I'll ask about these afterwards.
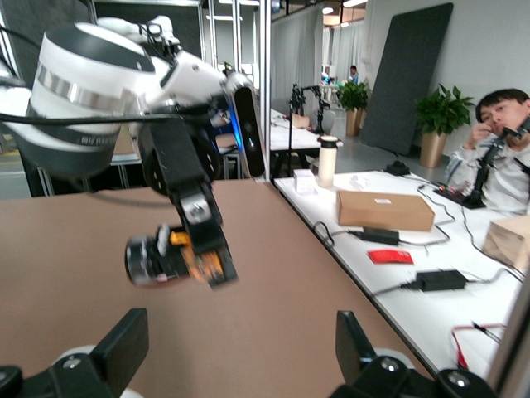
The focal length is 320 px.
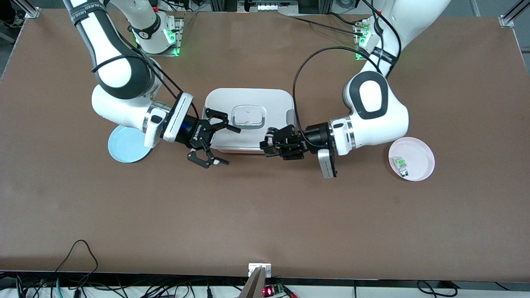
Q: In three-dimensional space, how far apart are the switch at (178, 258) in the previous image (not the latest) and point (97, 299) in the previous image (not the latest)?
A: roughly 49.5 cm
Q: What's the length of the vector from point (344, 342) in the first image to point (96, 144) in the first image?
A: roughly 31.0 cm
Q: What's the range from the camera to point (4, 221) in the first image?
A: roughly 105.1 cm
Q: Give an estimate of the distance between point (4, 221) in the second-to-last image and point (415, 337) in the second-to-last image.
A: roughly 125.3 cm
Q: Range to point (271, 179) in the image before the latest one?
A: roughly 151.3 cm
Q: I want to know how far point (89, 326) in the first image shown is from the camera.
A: roughly 63.8 cm
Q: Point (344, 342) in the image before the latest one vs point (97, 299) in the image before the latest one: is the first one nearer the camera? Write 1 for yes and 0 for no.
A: 1
